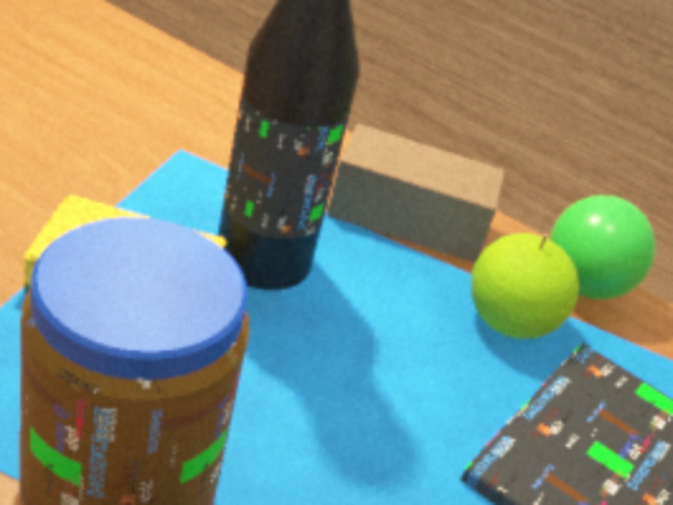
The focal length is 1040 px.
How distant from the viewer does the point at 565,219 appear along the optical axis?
2.143 ft

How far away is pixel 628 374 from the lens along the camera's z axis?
1.990 feet

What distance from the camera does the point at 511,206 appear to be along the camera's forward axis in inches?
84.65

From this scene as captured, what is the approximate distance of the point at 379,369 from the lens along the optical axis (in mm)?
583

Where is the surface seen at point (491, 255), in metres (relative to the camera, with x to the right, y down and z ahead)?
(0.091, 0.002, 0.606)

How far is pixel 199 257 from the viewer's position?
16.55 inches

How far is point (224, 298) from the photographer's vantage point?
1.328 ft

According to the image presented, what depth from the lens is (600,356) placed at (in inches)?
24.17

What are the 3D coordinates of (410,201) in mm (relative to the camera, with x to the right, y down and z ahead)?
(47, -32, 661)

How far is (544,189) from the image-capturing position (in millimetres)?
2230
